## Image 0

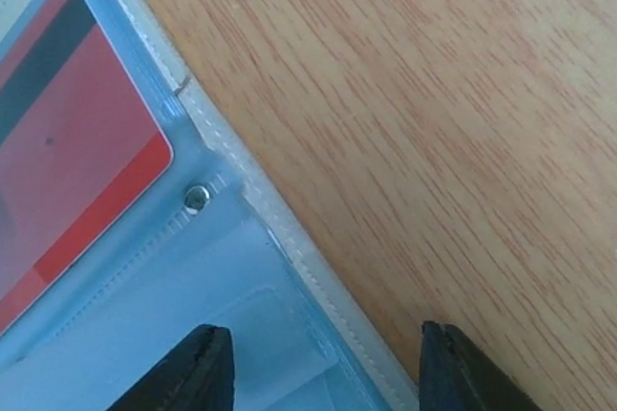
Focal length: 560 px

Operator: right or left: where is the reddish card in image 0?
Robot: left
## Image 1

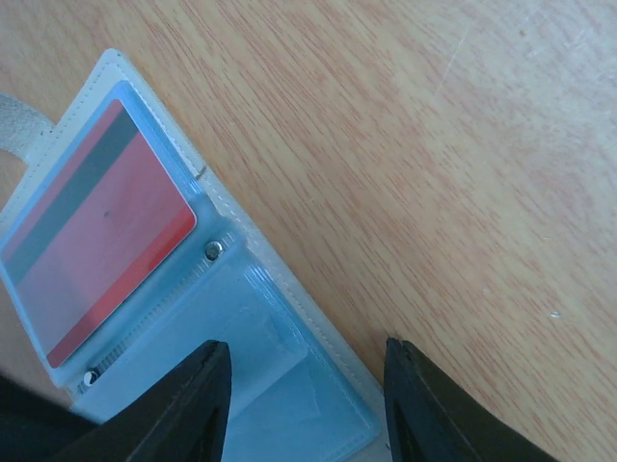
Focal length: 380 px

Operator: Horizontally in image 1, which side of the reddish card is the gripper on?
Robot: right
